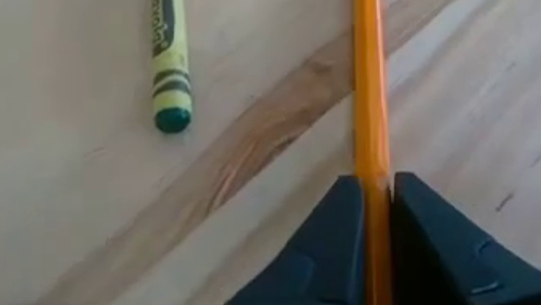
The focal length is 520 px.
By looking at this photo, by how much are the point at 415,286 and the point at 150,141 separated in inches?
2.26

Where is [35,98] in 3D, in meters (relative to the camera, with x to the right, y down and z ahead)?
(-0.048, -0.011, 0.110)

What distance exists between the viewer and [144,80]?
0.112 meters

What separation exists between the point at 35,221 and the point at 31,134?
1.9 cm

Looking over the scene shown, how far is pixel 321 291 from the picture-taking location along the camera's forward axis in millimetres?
62

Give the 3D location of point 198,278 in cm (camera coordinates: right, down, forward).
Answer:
(-1.2, 2.1, 9.2)

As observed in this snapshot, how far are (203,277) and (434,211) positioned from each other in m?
0.041

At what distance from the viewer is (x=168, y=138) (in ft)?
0.347

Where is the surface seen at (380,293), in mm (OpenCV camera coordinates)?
(19, 24, 89)

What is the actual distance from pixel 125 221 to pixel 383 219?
0.153 ft

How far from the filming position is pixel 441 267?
6.7 cm

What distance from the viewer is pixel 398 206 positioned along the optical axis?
89mm

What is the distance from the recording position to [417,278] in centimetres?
7.7

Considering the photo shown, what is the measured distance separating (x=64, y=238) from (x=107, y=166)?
1.5 centimetres

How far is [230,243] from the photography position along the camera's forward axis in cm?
9.5

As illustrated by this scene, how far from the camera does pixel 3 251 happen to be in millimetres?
95

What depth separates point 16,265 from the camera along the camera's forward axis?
0.308 feet
